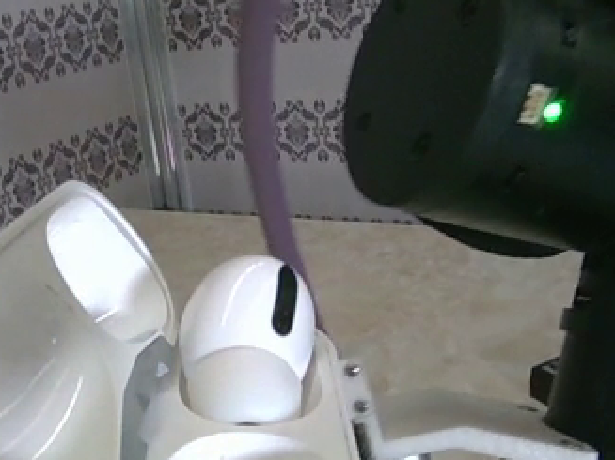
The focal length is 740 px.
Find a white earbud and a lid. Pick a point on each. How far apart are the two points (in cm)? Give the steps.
White earbud: at (249, 314), depth ≈ 7.8 cm
Lid: at (14, 383), depth ≈ 6.3 cm
Offset in the image plane ≈ 2.1 cm
Depth offset = 7.8 - 6.3 = 1.5 cm
Straight-line distance = √(offset in the image plane² + depth offset²) = √(2.1² + 1.5²) = 2.6 cm
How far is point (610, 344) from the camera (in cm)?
18.3
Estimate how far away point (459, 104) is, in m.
0.14
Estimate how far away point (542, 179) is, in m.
0.14
